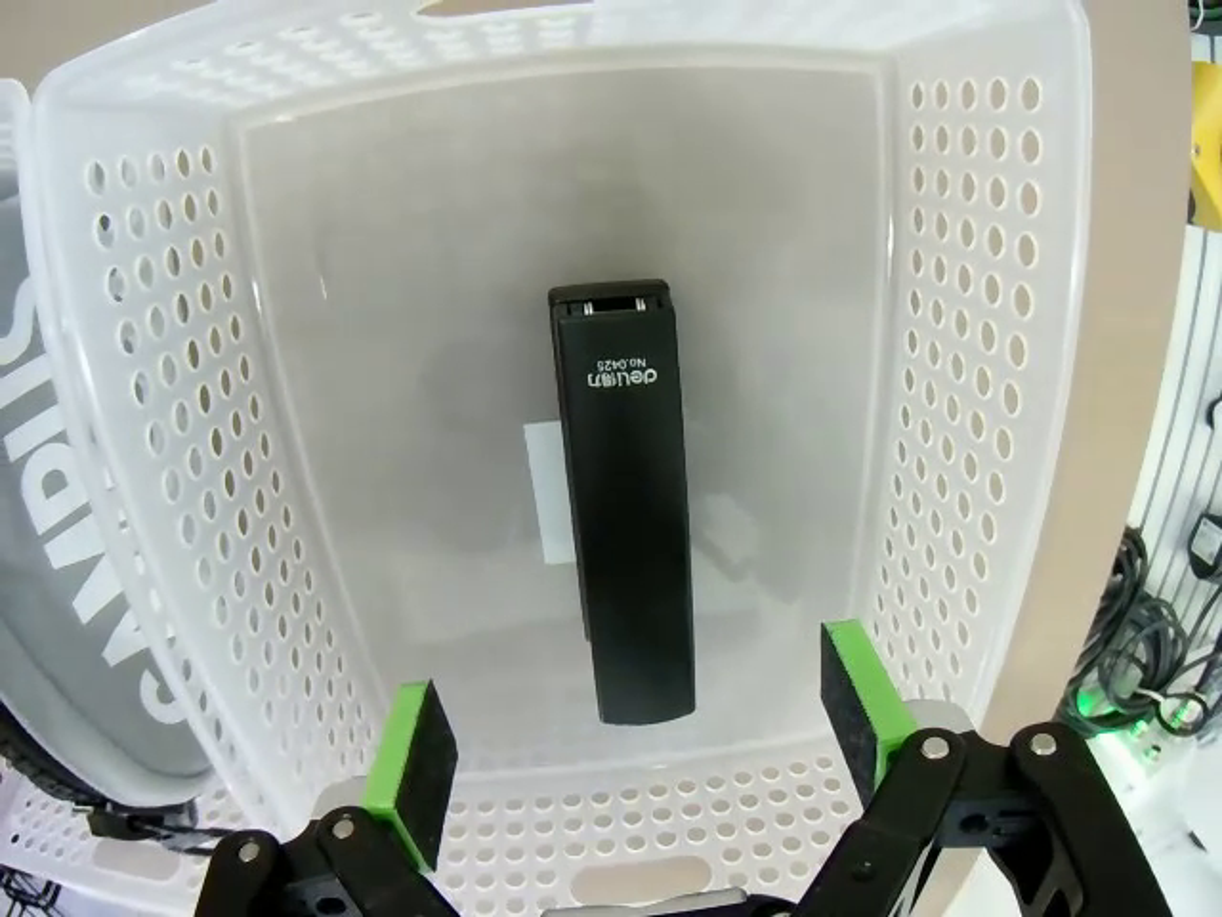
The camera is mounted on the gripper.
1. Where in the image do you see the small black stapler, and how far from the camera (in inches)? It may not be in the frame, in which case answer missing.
(619, 505), 7.0 inches
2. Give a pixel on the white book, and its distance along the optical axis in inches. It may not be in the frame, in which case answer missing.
missing
